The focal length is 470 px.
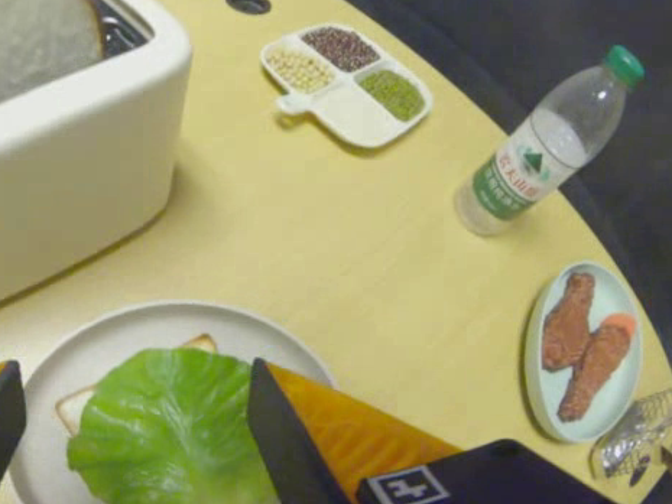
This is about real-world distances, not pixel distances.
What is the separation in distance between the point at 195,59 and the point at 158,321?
295 mm

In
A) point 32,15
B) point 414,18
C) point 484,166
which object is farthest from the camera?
point 414,18

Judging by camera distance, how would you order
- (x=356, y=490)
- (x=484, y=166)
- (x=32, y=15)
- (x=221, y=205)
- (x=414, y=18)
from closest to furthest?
(x=356, y=490) → (x=32, y=15) → (x=221, y=205) → (x=484, y=166) → (x=414, y=18)

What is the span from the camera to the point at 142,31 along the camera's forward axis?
0.180 metres

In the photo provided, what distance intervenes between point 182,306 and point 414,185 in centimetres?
25.4

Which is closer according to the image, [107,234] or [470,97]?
[107,234]

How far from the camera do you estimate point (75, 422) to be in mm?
209

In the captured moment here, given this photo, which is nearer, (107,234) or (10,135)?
(10,135)

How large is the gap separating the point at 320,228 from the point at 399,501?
304 millimetres

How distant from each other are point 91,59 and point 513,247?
0.411m

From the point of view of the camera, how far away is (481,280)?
1.365 ft

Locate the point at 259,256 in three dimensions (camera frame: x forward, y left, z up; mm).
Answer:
(337, 54, -4)

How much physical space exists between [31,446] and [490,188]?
39.0 centimetres

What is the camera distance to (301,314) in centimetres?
33.2

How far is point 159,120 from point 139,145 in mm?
18

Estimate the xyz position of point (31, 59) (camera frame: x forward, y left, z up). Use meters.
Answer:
(0.145, 0.117, 0.089)

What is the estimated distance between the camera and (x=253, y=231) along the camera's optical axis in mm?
344

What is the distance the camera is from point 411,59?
20.99 inches

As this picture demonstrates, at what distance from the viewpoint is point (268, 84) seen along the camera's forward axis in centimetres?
41.8

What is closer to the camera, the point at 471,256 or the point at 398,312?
the point at 398,312

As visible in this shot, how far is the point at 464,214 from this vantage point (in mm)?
427

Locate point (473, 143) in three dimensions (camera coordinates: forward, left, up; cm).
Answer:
(49.4, -15.7, 12.5)

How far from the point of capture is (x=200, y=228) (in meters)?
0.326
